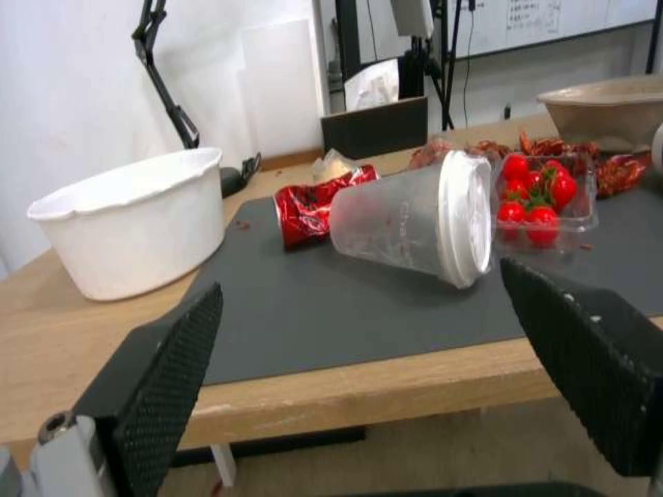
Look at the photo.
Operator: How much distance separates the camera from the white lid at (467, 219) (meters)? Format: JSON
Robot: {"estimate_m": 0.244}
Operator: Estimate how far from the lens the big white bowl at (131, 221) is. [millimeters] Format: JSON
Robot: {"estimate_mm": 347}
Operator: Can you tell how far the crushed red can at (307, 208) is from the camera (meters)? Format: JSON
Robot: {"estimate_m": 0.392}
